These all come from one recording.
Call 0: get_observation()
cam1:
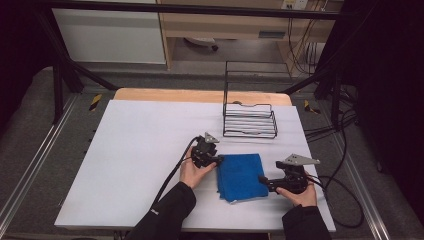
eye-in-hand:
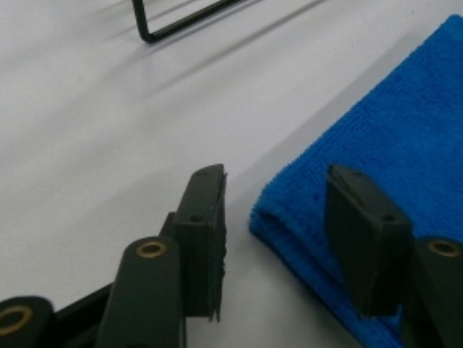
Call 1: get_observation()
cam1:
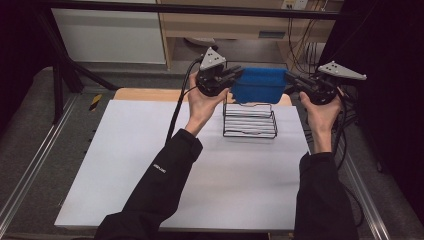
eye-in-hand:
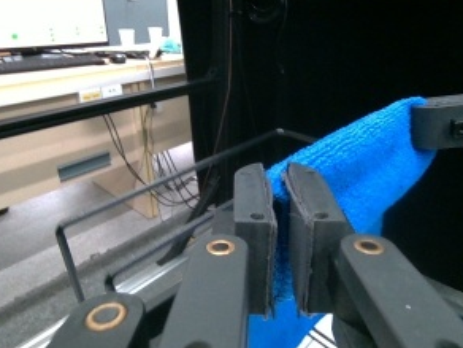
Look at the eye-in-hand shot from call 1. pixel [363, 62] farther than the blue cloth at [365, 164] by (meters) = 0.93
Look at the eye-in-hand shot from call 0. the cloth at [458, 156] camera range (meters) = 0.13
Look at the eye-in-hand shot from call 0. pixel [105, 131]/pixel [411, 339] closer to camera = pixel [411, 339]
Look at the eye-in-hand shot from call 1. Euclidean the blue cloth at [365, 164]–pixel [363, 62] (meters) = 1.06
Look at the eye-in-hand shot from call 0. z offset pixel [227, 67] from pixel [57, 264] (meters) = 0.05
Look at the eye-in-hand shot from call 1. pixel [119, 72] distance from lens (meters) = 1.36
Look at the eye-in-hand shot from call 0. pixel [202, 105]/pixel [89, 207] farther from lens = pixel [202, 105]
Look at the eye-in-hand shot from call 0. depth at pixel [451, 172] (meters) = 0.13
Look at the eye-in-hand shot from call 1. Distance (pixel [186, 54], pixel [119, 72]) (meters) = 0.29
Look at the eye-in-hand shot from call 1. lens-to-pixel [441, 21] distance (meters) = 0.90
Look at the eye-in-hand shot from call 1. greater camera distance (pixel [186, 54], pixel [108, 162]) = pixel [108, 162]
